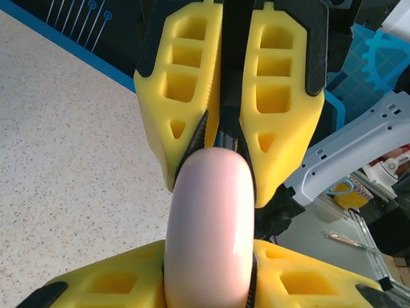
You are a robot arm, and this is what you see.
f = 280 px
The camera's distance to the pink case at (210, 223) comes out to 5.8cm.
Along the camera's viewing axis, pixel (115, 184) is 42.7cm out.
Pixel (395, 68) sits 62.3cm from the camera.
